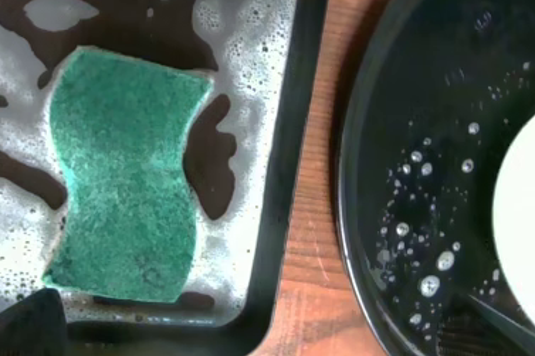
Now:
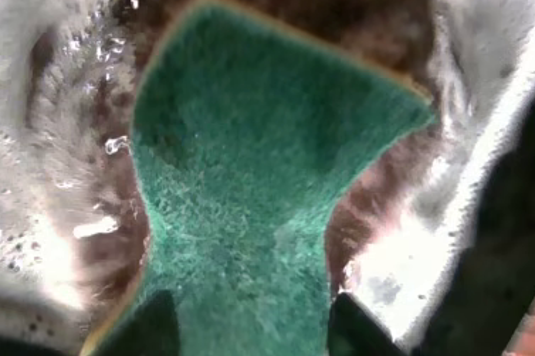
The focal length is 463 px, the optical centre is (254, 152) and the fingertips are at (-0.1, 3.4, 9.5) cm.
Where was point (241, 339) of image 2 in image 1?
[135, 234]
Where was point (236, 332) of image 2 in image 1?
[131, 230]
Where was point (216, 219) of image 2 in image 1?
[106, 164]
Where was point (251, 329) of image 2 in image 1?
[140, 227]
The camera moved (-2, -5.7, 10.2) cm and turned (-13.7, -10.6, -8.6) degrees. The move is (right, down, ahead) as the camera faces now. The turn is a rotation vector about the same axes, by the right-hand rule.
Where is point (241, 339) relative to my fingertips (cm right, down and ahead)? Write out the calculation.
In image 1: (135, 234)
Lens distortion: small
With the camera's turn undone = (135, 234) rotated by (13.7, 10.6, 8.6) degrees = (222, 110)
Parallax in y = 110 − 339 = -229 px
Pixels from centre = 110 − 152 = -42 px
Depth = (focal length × move down − pixels from centre × move ahead) / parallax = (463 × (-5.7) − (-42) × 10.2) / (-229) = (-2639.1 − (-428.4)) / (-229) = -2210.7 / (-229) = 9.7 cm
Right of the camera = (x − centre x) × depth / focal length = (241 − 254) × 9.7 / 463 = -0.3 cm
Down from the camera = (y − centre y) × depth / focal length = (339 − 152) × 9.7 / 463 = 3.9 cm
Offset = (right, down, depth) − fingertips = (-0.3, 3.9, 9.7) − (-0.1, 3.4, 9.5) = (-0.2, 0.5, 0.2) cm
Between the fingers? yes
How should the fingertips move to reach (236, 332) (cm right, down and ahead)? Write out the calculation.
In image 1: (131, 230)
Lens distortion: small
With the camera's turn undone = (131, 230) rotated by (13.7, 10.6, 8.6) degrees = (218, 106)
Parallax in y = 106 − 332 = -226 px
Pixels from centre = 106 − 152 = -46 px
Depth = (focal length × move down − pixels from centre × move ahead) / parallax = (463 × (-5.7) − (-46) × 10.2) / (-226) = (-2639.1 − (-469.2)) / (-226) = -2169.9 / (-226) = 9.6 cm
Right of the camera = (x − centre x) × depth / focal length = (236 − 254) × 9.6 / 463 = -0.4 cm
Down from the camera = (y − centre y) × depth / focal length = (332 − 152) × 9.6 / 463 = 3.7 cm
Offset = (right, down, depth) − fingertips = (-0.4, 3.7, 9.6) − (-0.1, 3.4, 9.5) = (-0.3, 0.3, 0.1) cm
Between the fingers? yes
